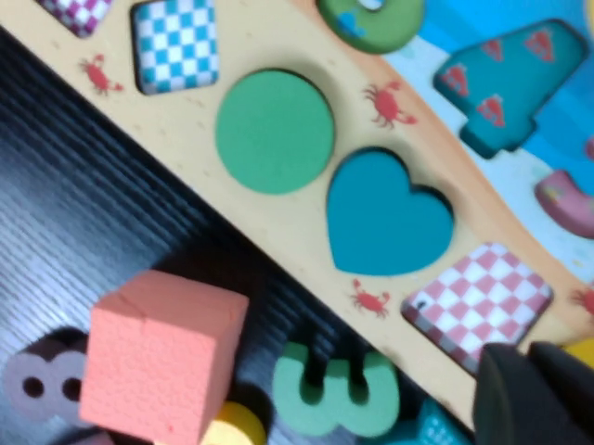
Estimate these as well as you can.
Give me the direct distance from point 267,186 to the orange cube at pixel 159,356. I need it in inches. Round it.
2

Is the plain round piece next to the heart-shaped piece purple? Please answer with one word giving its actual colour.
Green.

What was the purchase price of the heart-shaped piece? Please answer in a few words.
The photo cannot show that.

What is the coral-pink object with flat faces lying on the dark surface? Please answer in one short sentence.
It is a cube-shaped block.

